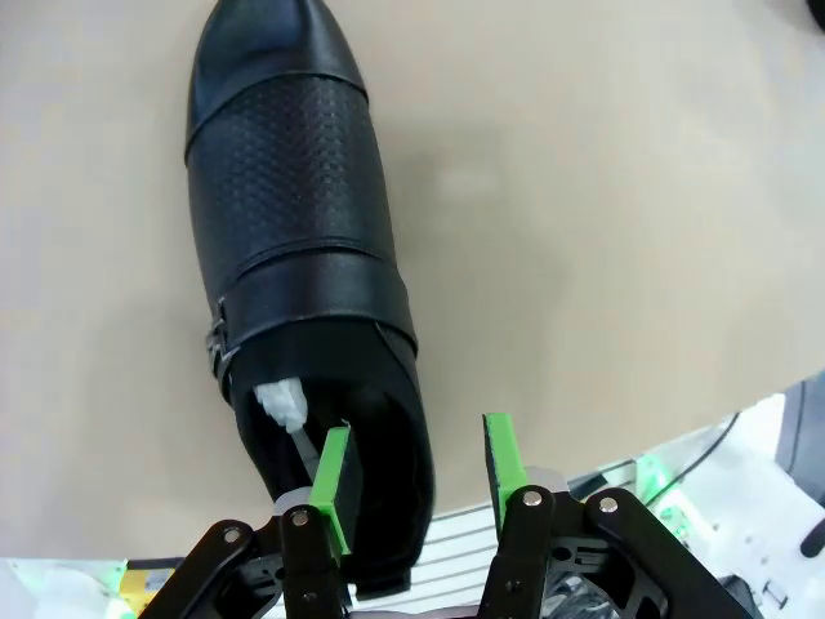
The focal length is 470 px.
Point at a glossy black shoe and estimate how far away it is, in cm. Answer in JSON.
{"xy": [297, 252], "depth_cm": 14.8}
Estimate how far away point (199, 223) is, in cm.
17.1
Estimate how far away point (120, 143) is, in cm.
19.3
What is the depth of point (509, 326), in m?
0.247
